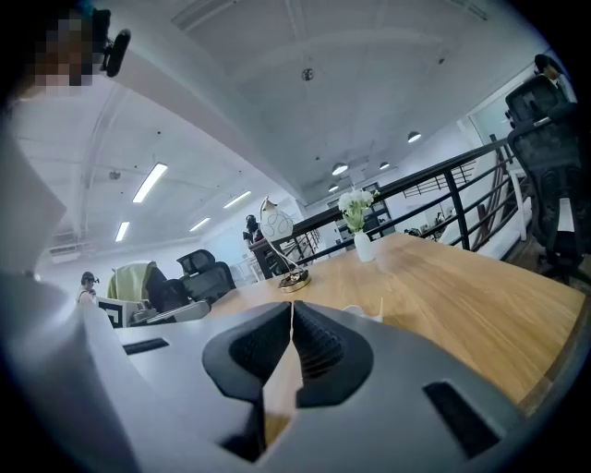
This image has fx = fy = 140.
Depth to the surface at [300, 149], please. 383cm, roughly.
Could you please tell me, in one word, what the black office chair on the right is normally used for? Sitting
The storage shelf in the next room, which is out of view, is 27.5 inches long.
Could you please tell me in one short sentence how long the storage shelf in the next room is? The storage shelf in the next room is 27.5 inches long.
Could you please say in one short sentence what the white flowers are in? The white flowers are in a white vase.
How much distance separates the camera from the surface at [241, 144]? Its depth is about 149cm.
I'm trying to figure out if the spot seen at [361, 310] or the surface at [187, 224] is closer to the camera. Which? The spot seen at [361, 310] sits closer.
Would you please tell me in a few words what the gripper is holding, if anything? Nothing, it is empty
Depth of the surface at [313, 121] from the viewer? Estimated at 289cm.
